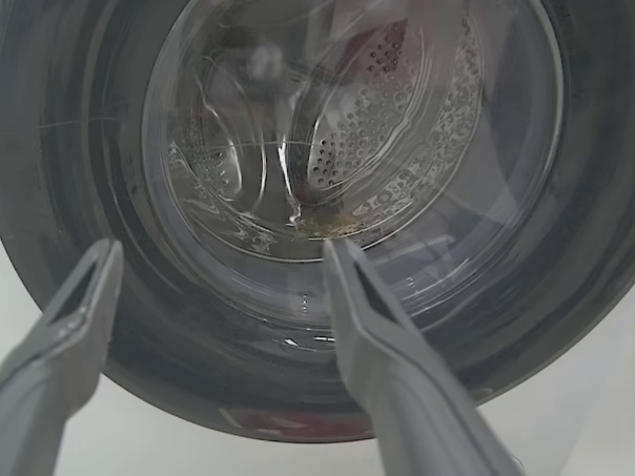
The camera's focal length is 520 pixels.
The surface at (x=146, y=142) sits 13.2 in from the camera.
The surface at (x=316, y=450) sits 20.1 in from the camera.
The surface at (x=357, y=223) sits 17.7 in from the camera.
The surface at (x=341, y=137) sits 16.2 in from the camera.
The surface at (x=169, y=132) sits 13.7 in from the camera.
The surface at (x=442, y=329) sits 17.7 in from the camera.
